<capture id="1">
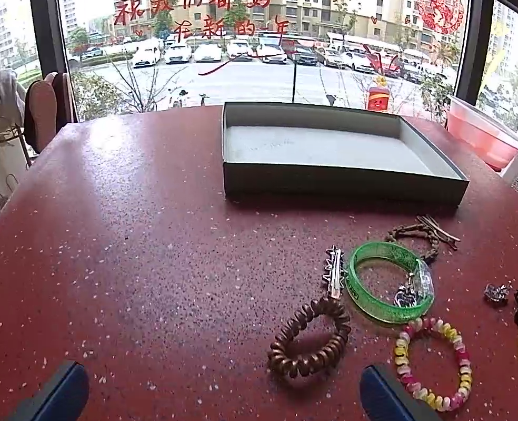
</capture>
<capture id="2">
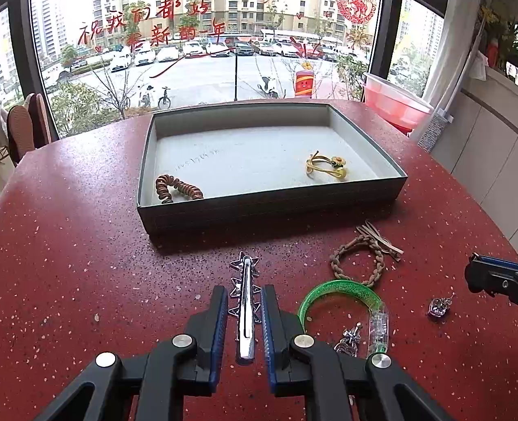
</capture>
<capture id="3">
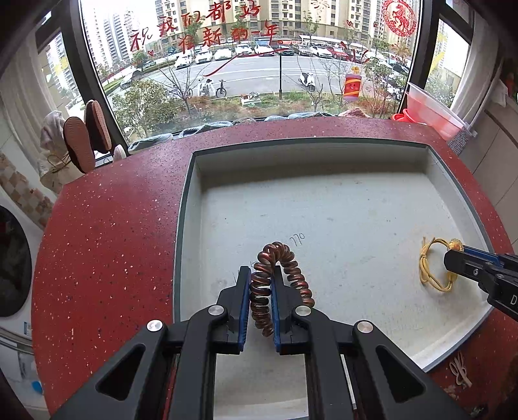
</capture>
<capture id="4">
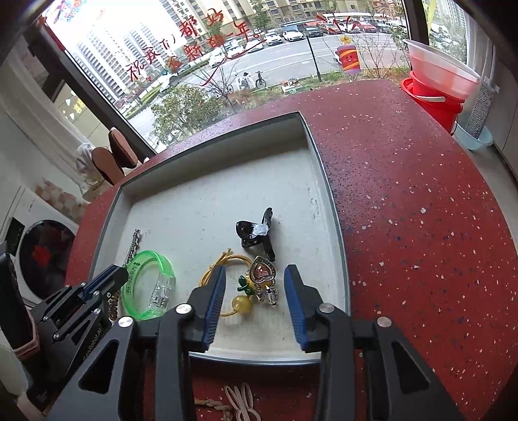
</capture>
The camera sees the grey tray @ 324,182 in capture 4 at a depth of five inches.
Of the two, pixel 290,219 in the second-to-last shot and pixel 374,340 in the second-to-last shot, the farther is pixel 290,219 in the second-to-last shot.
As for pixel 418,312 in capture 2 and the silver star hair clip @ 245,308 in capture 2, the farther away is pixel 418,312 in capture 2.
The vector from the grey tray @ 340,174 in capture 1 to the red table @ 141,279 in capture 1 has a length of eight inches.
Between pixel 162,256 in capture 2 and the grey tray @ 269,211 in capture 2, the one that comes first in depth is pixel 162,256 in capture 2.
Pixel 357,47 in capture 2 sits forty-two inches from the camera.
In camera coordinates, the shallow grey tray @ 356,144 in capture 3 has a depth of seven inches.
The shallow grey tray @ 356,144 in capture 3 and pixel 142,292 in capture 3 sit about ten inches from each other.
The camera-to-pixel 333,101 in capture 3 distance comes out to thirty-five inches.
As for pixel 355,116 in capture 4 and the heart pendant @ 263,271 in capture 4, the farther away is pixel 355,116 in capture 4.
